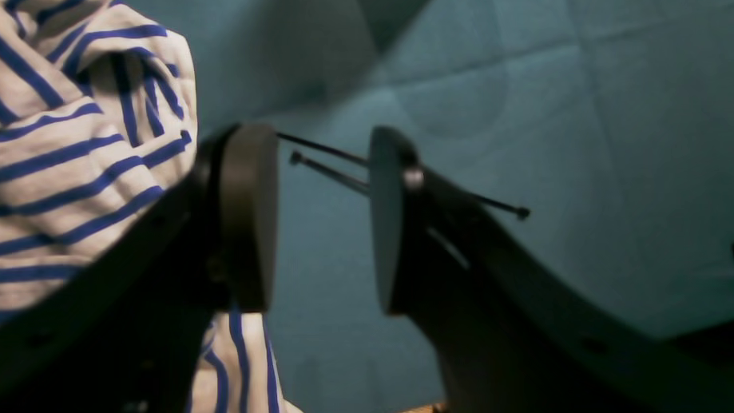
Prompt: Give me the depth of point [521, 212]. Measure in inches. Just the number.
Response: 9.7

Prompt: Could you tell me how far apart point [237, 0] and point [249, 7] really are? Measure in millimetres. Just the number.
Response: 7

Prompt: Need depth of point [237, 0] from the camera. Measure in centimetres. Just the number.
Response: 22.0

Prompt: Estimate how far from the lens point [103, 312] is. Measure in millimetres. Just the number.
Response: 58

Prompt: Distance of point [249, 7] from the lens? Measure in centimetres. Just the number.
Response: 22.1

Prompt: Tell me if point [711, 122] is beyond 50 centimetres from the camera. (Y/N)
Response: N

